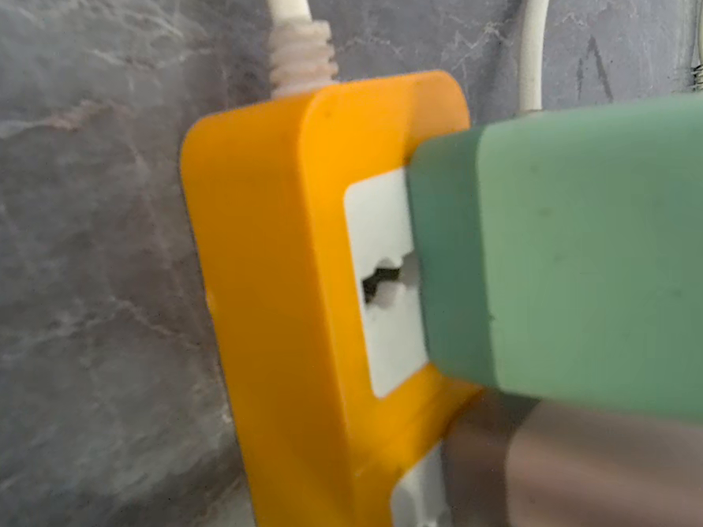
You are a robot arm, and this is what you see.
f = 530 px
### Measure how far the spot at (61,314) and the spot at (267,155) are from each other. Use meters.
~0.040 meters

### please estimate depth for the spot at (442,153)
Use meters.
Roughly 0.089 meters from the viewpoint.

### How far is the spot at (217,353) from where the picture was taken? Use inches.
4.0 inches or so.

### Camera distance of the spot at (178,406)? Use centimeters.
Somewhere near 9.5 centimeters.

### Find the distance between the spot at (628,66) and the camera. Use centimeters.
30.0 centimeters.

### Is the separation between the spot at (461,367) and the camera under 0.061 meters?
no

